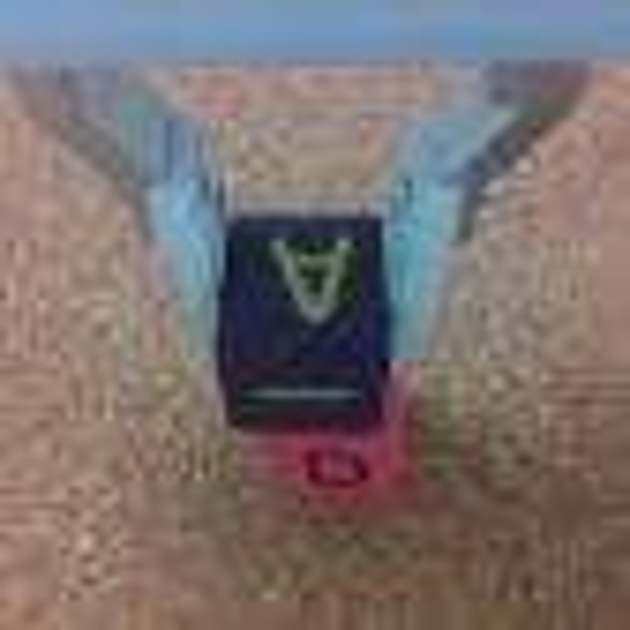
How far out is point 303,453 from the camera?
19.7 centimetres

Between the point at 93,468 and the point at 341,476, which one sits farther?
the point at 93,468

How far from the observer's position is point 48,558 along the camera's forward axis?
22.0 centimetres

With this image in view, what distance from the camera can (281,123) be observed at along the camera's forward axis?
32.1 cm

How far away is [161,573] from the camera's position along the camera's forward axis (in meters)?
0.21

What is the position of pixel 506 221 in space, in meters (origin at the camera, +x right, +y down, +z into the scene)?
(0.065, -0.034, 0.279)

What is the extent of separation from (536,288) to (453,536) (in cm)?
9.0

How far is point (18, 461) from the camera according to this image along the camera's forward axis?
0.785ft

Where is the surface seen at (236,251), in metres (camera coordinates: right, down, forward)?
(-0.018, -0.013, 0.160)

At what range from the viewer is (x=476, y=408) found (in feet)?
0.77

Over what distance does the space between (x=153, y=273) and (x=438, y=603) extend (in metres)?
0.15

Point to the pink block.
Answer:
[333, 461]

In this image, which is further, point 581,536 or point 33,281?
point 33,281

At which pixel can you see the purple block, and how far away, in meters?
[311,296], 0.151 meters

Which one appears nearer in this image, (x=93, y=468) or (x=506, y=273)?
(x=93, y=468)

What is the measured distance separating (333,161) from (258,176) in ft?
0.10

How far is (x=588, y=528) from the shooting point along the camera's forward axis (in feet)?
0.69

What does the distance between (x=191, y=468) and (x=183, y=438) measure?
11mm

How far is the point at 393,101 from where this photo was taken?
32.3cm
